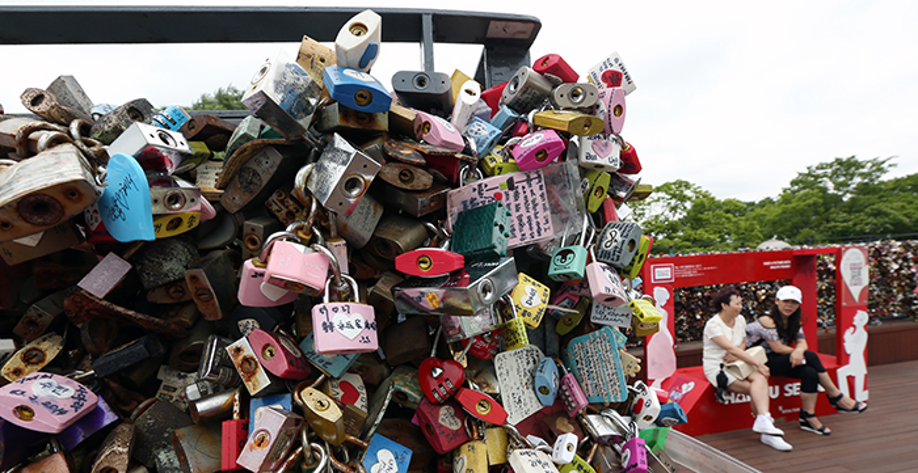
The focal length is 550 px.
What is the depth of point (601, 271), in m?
0.52
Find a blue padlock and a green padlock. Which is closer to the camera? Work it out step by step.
Blue padlock: at (357, 89), depth ≈ 44.6 cm
Green padlock: at (569, 258), depth ≈ 50.9 cm
Compare the depths: 44.6 < 50.9
Closer to the camera: blue padlock
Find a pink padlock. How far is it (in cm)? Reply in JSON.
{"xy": [344, 324], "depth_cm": 42.1}
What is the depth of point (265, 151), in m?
0.47
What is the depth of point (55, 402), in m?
0.43
